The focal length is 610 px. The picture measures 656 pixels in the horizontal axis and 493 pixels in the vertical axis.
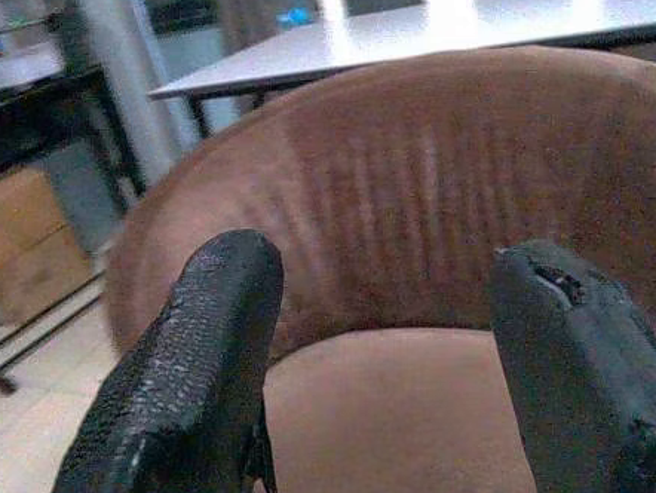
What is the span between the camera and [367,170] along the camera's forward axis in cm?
84.2

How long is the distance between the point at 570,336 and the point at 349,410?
0.686 meters

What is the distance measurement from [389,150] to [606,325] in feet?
2.559

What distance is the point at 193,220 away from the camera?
819mm

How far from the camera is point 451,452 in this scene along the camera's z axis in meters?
0.635

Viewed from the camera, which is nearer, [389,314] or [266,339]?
[266,339]

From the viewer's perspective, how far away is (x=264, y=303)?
0.080m

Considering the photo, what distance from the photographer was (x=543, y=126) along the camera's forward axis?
73.7 cm

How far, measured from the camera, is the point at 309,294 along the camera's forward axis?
0.880 m

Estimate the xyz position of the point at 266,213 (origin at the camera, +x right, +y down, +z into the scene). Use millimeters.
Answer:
(-86, -47, 855)

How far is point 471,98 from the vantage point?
794mm

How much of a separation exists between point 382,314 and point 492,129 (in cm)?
30.4

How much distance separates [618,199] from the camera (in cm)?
65.9

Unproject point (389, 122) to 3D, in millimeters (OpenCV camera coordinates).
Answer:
(87, -173, 836)

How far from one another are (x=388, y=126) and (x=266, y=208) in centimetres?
20.6

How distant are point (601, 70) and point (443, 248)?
0.298 m

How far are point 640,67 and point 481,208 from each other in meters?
0.253

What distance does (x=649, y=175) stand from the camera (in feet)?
2.058

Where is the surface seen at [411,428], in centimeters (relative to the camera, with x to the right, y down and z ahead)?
(9.4, 20.3, 68.0)

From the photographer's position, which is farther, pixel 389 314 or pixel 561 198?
pixel 389 314

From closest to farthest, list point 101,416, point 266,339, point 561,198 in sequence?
point 101,416 < point 266,339 < point 561,198

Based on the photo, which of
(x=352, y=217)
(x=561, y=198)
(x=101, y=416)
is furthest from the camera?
(x=352, y=217)

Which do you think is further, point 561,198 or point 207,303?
point 561,198
